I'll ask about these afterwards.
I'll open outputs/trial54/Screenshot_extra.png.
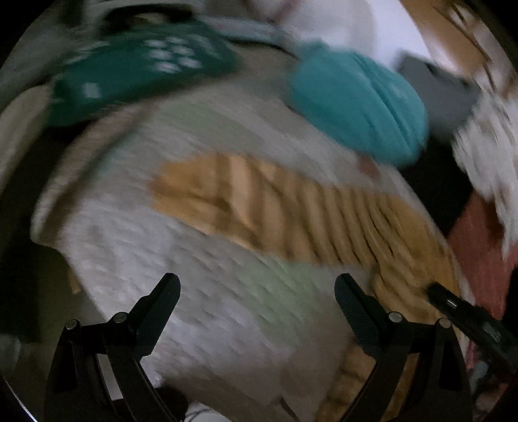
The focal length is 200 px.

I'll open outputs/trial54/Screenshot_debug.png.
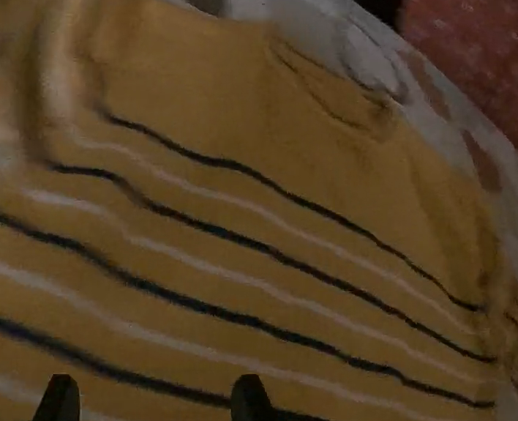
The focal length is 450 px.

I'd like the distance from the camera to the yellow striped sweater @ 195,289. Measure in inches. 7.6
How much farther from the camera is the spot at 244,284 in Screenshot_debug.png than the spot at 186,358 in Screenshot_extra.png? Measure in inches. 2.4
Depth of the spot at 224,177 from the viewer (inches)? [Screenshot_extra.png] 9.1
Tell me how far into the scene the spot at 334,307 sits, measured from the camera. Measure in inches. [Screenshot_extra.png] 8.6
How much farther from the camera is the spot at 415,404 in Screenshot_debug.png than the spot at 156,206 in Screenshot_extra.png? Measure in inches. 2.4
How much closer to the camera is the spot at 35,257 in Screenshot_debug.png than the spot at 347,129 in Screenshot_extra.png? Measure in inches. 7.3
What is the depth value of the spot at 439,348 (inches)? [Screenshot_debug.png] 11.6
